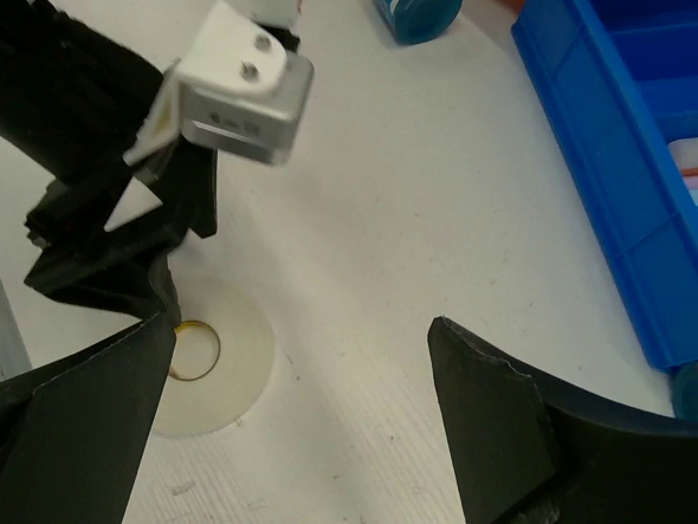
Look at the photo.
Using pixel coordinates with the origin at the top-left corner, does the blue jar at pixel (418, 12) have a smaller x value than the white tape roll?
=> no
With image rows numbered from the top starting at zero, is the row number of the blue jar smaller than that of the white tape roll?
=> yes
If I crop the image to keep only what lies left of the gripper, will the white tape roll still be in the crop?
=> yes
